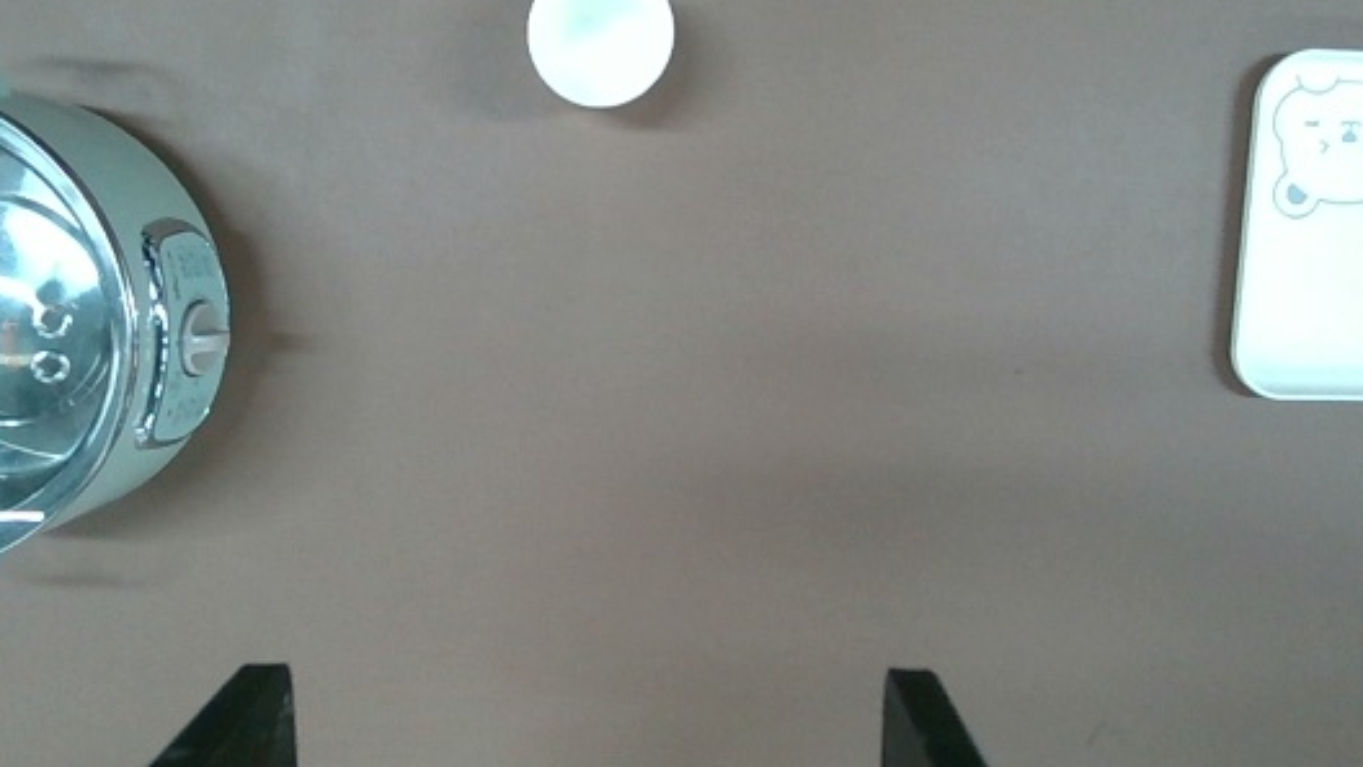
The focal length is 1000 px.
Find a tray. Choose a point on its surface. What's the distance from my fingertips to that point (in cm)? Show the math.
Where the fingertips would meet: pixel (588, 722), depth ~ 16.4 cm
Tray: pixel (1359, 295), depth ~ 64.3 cm
Ahead = object depth - fingertip depth = 64.3 - 16.4 = 47.9 cm
Right of the fingertips ~ 46.9 cm
Down from the fingertips ~ -9.4 cm
Distance = sqrt(ahead**2 + right**2 + down**2) = sqrt(47.9**2 + 46.9**2 + (-9.4)**2) = 67.7 cm
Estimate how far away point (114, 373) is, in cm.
48.4
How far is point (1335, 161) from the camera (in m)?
0.633
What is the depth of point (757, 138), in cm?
61.8
